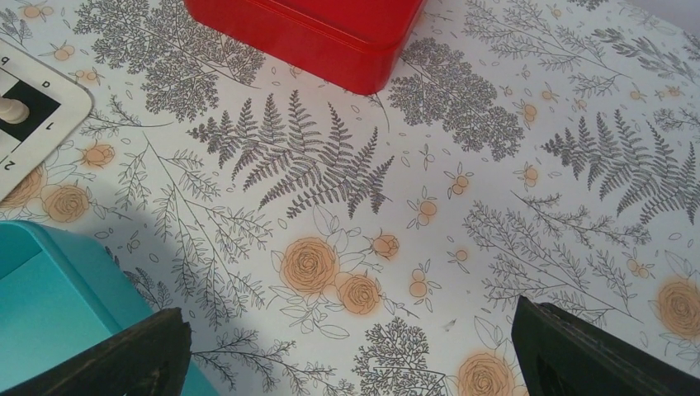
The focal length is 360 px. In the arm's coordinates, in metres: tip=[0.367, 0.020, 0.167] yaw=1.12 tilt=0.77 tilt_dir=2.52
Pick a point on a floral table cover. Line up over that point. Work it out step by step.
Floral table cover: pixel (346, 222)
Going straight down, the gripper lands at: (326, 320)
Gap right in the picture ≈ 0.013 m
Gap up in the picture ≈ 0.069 m
Picture right, in the arm's axes = (cos(yaw), sin(yaw)) = (cos(1.12), sin(1.12)) = (0.436, 0.900)
Picture up, in the arm's axes = (-sin(yaw), cos(yaw)) = (-0.900, 0.436)
Move = gap right × picture right + gap up × picture up = 0.013 × (0.436, 0.900) + 0.069 × (-0.900, 0.436) = (-0.056, 0.042) m
Target = tip + move = (0.367, 0.020) + (-0.056, 0.042) = (0.311, 0.062) m
Distance to move = √((-0.056)² + 0.042²) = 0.070 m
Lined up already (within 0.02 m)? 0.070 ≥ 0.02, so no
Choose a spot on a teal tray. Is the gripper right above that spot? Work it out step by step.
Teal tray: pixel (47, 325)
Going straight down, the gripper lands at: (326, 320)
Gap right in the picture ≈ -0.176 m
Gap up in the picture ≈ -0.003 m
Picture right, in the arm's axes = (cos(yaw), sin(yaw)) = (cos(1.12), sin(1.12)) = (0.436, 0.900)
Picture up, in the arm's axes = (-sin(yaw), cos(yaw)) = (-0.900, 0.436)
Move = gap right × picture right + gap up × picture up = -0.176 × (0.436, 0.900) + (-0.003) × (-0.900, 0.436) = (-0.074, -0.160) m
Target = tip + move = (0.367, 0.020) + (-0.074, -0.160) = (0.293, -0.140) m
Distance to move = √((-0.074)² + (-0.160)²) = 0.176 m
Lined up (within 0.02 m)? 0.176 ≥ 0.02, so no
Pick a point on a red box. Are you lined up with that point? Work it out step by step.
Red box: pixel (338, 37)
Going straight down, the gripper lands at: (326, 320)
Gap right in the picture ≈ 0.001 m
Gap up in the picture ≈ 0.185 m
Picture right, in the arm's axes = (cos(yaw), sin(yaw)) = (cos(1.12), sin(1.12)) = (0.436, 0.900)
Picture up, in the arm's axes = (-sin(yaw), cos(yaw)) = (-0.900, 0.436)
Move = gap right × picture right + gap up × picture up = 0.001 × (0.436, 0.900) + 0.185 × (-0.900, 0.436) = (-0.166, 0.082) m
Target = tip + move = (0.367, 0.020) + (-0.166, 0.082) = (0.201, 0.102) m
Distance to move = √((-0.166)² + 0.082²) = 0.185 m
Lined up (within 0.02 m)? 0.185 ≥ 0.02, so no
